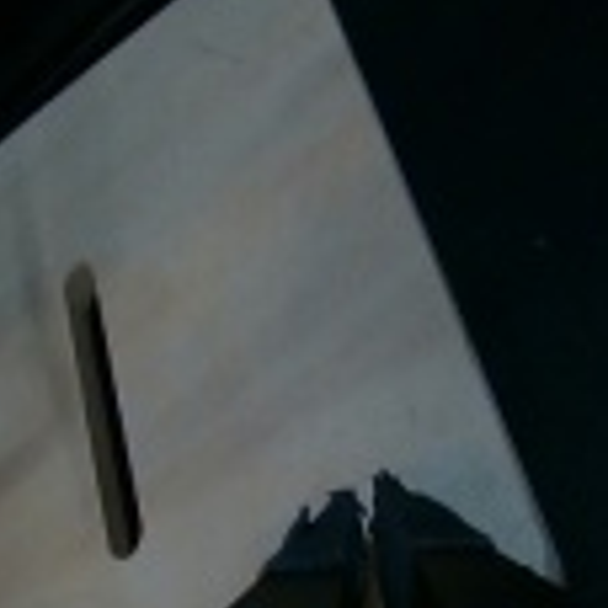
Prompt: How much distance separates the camera from point x=488, y=237? (in inches)
Response: 10.6

Prompt: What's the depth to point x=584, y=24? (in inches)
Response: 11.2

Prompt: Tell me the distance between the camera and point x=290, y=248. (in inches)
Response: 7.0

Prompt: What is the distance between the camera and point x=50, y=536? (in inches)
Response: 6.8

